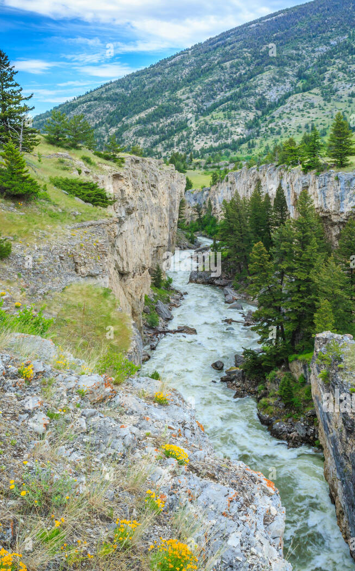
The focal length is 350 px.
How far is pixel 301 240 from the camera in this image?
27.7 m

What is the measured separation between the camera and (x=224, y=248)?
64049 mm

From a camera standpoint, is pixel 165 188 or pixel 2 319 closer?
pixel 2 319

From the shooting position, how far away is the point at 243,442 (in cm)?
2060

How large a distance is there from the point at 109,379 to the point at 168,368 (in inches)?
828

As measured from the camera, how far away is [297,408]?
22150 millimetres

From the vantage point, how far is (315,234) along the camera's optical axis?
34.8 metres

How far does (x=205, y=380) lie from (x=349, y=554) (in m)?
14.9

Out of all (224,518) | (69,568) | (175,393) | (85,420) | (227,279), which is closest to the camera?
(69,568)

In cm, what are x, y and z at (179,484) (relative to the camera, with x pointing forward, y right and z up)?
(592, 3, -336)

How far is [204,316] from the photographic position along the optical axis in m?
42.2

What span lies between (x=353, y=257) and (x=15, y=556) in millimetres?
30850

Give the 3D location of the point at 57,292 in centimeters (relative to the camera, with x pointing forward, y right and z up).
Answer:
(1650, -554, -31)

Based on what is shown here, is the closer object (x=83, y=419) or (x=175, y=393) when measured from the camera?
(x=83, y=419)

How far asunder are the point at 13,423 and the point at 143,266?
30.4 m

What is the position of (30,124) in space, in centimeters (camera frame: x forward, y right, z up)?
(2794, -1144, 1252)

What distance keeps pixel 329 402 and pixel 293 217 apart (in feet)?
142

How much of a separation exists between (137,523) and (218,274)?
2186 inches

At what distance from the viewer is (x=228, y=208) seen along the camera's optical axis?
212ft

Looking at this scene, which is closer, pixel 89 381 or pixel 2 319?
pixel 89 381

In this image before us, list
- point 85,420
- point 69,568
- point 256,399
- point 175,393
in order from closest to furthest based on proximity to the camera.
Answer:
point 69,568, point 85,420, point 175,393, point 256,399

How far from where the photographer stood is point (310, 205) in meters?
41.4

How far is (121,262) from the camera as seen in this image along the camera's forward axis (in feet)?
90.7
